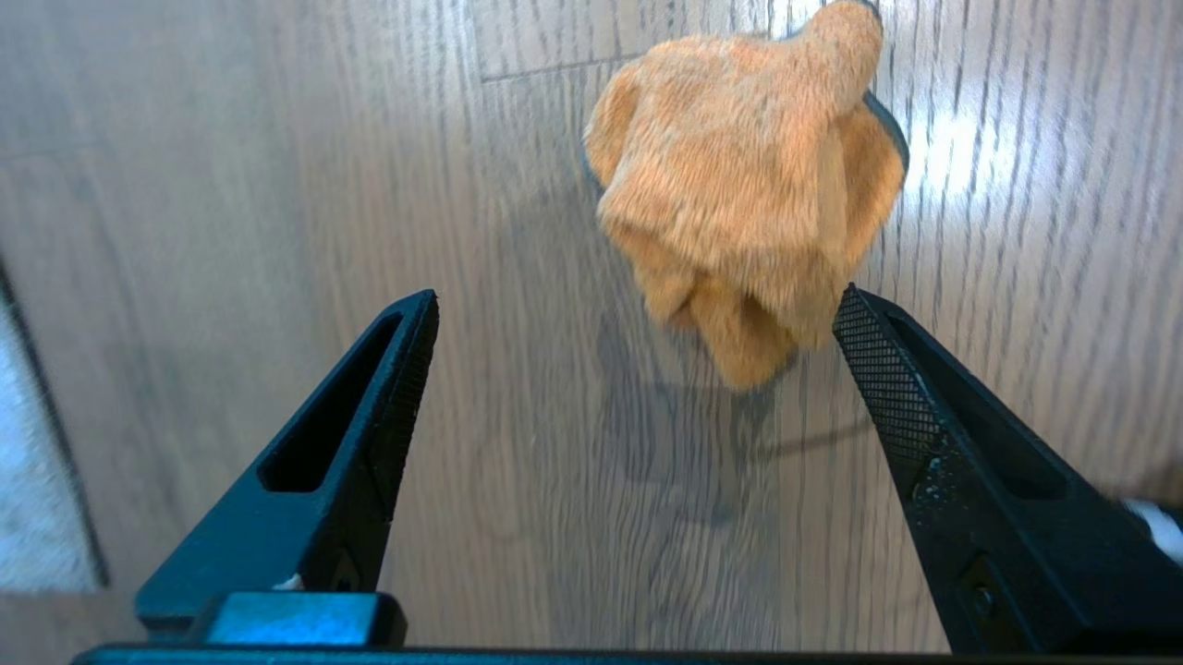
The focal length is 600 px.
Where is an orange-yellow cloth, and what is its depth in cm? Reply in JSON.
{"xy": [745, 146], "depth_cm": 17.7}
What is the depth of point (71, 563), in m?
0.472
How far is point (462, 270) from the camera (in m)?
0.305
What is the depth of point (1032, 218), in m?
0.223
